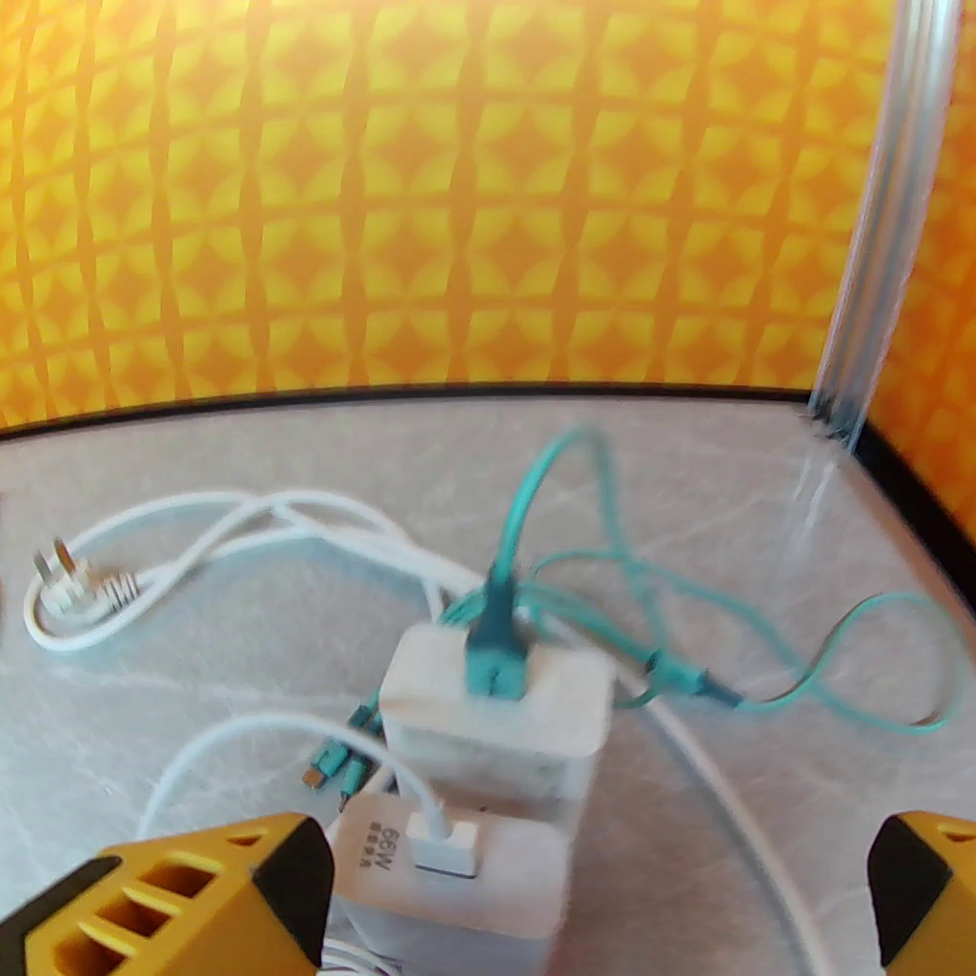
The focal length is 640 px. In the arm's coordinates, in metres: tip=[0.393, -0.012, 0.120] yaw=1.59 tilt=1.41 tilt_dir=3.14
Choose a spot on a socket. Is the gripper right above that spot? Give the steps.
Socket: at (542, 734)
Going straight down, the gripper lands at: (574, 907)
Error right in the picture ≈ -0.007 m
Error up in the picture ≈ 0.041 m
Picture right, in the arm's axes = (cos(yaw), sin(yaw)) = (cos(1.59), sin(1.59)) = (-0.019, 1.000)
Picture up, in the arm's axes = (-sin(yaw), cos(yaw)) = (-1.000, -0.019)
Move = error right * picture right + error up * picture up = -0.007 * (-0.019, 1.000) + 0.041 * (-1.000, -0.019) = (-0.041, -0.008) m
Goal = tip + move = (0.393, -0.012) + (-0.041, -0.008) = (0.352, -0.020) m
Length of the move = sqrt((-0.041)^2 + (-0.008)^2) = 0.042 m
Lined up (within 0.02 m)? 0.042 >= 0.02, so no
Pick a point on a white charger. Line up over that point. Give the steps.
White charger: at (504, 905)
Going straight down, the gripper lands at: (574, 907)
Error right in the picture ≈ -0.014 m
Error up in the picture ≈ -0.001 m
Picture right, in the arm's axes = (cos(yaw), sin(yaw)) = (cos(1.59), sin(1.59)) = (-0.019, 1.000)
Picture up, in the arm's axes = (-sin(yaw), cos(yaw)) = (-1.000, -0.019)
Move = error right * picture right + error up * picture up = -0.014 * (-0.019, 1.000) + (-0.001) * (-1.000, -0.019) = (0.001, -0.014) m
Goal = tip + move = (0.393, -0.012) + (0.001, -0.014) = (0.394, -0.026) m
Length of the move = sqrt(0.001^2 + (-0.014)^2) = 0.014 m
Lined up before the move (within 0.02 m)? 0.014 < 0.02, so yes
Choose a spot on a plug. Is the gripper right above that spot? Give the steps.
Plug: at (493, 658)
Going straight down, the gripper lands at: (574, 907)
Error right in the picture ≈ -0.020 m
Error up in the picture ≈ 0.050 m
Picture right, in the arm's axes = (cos(yaw), sin(yaw)) = (cos(1.59), sin(1.59)) = (-0.019, 1.000)
Picture up, in the arm's axes = (-sin(yaw), cos(yaw)) = (-1.000, -0.019)
Move = error right * picture right + error up * picture up = -0.020 * (-0.019, 1.000) + 0.050 * (-1.000, -0.019) = (-0.050, -0.021) m
Goal = tip + move = (0.393, -0.012) + (-0.050, -0.021) = (0.343, -0.033) m
Length of the move = sqrt((-0.050)^2 + (-0.021)^2) = 0.054 m
Lined up (within 0.02 m)? 0.054 >= 0.02, so no
